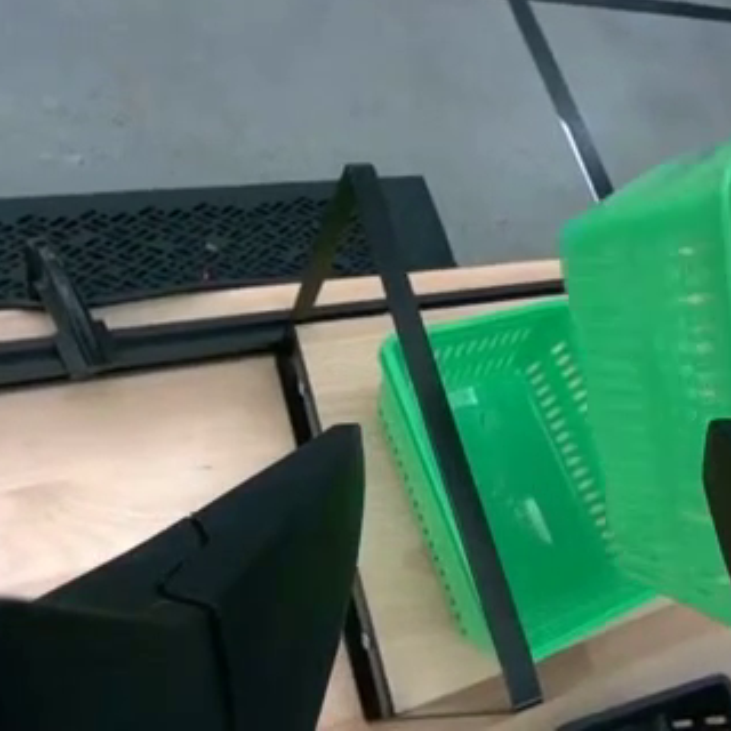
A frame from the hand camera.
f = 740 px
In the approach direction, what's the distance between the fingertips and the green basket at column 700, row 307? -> 13.0cm
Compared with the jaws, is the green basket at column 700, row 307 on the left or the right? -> Right
